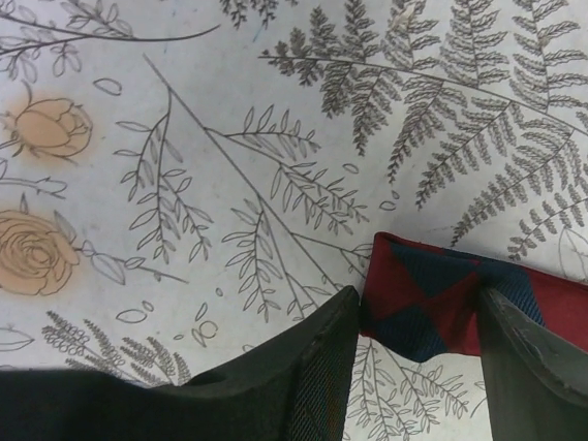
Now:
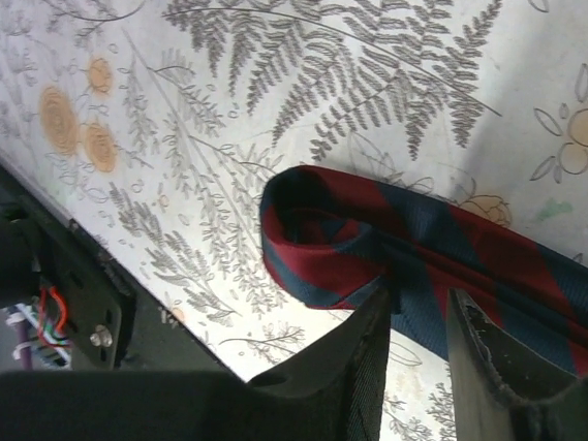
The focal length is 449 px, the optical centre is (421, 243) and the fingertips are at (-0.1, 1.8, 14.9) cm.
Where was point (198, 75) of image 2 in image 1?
[327, 150]
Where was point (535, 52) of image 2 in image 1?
out of view
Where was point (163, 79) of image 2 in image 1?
[243, 148]
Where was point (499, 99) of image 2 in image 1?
out of view
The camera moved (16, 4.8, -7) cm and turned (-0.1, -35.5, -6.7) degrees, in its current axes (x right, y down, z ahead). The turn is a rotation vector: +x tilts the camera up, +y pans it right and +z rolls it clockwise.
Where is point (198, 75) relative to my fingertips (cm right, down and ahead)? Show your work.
Match in image 1: (327, 150)
Lens distortion: small
With the camera's turn undone = (327, 150) rotated by (0.1, 35.5, 6.7) degrees = (630, 148)
Shift in x = 630 − 198 = 432 px
Pixels from centre = 630 − 421 = 209 px
Depth = (focal length × move right − pixels from centre × move ahead) ÷ shift = (449 × 16 − 209 × (-7)) ÷ 432 = (7184 − (-1463)) ÷ 432 = 8647 ÷ 432 = 20.0 cm
Right of the camera ≈ -10.1 cm
Down from the camera ≈ -7.6 cm
From the fingertips = (right, down, depth) − fingertips = (-10.1, -7.6, 20.0) − (-0.1, 1.8, 14.9) = (-10.0, -9.4, 5.1) cm
If I closed now, would that point be between the fingertips? no
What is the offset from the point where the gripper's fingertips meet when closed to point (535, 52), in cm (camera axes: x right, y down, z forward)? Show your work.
Match in image 1: out of view, so can't triangulate
Depth ≈ 13.3 cm
Right of the camera = (x − centre x) × depth ÷ focal length = (535 − 421) × 13.3 ÷ 449 = 3.4 cm
Down from the camera = (y − centre y) × depth ÷ focal length = (52 − 243) × 13.3 ÷ 449 = -5.7 cm
From the fingertips = (right, down, depth) − fingertips = (3.4, -5.7, 13.3) − (-0.1, 1.8, 14.9) = (3.5, -7.5, -1.6) cm
If I closed now, would that point be between the fingertips? no
